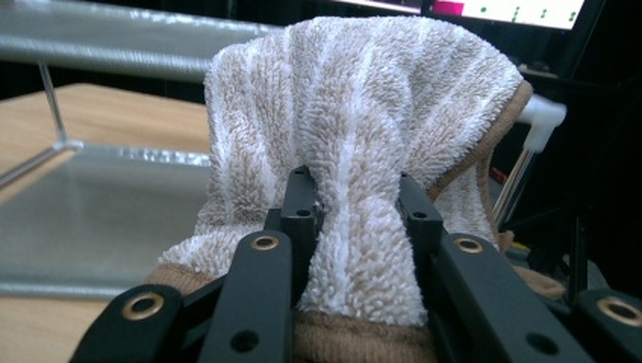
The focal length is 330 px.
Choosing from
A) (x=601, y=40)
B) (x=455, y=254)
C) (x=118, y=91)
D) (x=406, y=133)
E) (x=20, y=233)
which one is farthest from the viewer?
(x=601, y=40)

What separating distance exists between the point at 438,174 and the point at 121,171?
0.444 metres

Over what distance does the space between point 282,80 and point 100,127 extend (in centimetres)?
56.2

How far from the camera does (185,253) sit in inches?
3.63

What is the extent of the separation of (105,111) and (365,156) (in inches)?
26.90

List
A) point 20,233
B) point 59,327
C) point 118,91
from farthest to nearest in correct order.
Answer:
point 118,91 > point 20,233 > point 59,327

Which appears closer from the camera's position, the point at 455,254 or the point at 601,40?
the point at 455,254

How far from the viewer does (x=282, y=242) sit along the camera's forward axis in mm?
71

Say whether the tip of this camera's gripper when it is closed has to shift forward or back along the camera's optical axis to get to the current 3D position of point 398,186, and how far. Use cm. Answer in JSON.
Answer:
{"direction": "back", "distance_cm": 2.0}

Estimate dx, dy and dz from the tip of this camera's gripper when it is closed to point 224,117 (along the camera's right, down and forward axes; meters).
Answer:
(-0.042, -0.029, 0.002)

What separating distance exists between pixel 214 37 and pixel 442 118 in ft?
1.155

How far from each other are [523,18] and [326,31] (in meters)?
1.681

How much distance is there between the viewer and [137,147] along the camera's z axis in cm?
49.8

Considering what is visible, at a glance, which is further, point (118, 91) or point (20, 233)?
point (118, 91)

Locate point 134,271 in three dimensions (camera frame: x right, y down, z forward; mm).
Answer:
(-165, 80, 290)

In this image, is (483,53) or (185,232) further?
(185,232)

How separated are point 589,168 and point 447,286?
1.361m

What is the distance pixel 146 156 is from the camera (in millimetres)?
476

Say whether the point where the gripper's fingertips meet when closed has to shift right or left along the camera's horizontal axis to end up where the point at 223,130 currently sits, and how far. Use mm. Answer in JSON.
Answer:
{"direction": "left", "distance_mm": 42}

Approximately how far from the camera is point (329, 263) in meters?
0.075

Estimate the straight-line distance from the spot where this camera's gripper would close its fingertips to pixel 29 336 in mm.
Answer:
262

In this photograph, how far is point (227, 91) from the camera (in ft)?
0.381

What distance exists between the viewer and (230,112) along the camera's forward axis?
0.375ft

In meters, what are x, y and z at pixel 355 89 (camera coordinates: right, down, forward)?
(0.010, -0.026, 0.095)

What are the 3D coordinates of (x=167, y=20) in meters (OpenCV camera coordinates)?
(-0.182, -0.191, 0.387)

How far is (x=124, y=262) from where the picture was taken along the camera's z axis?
0.298 m

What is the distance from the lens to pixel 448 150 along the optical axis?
0.345 ft
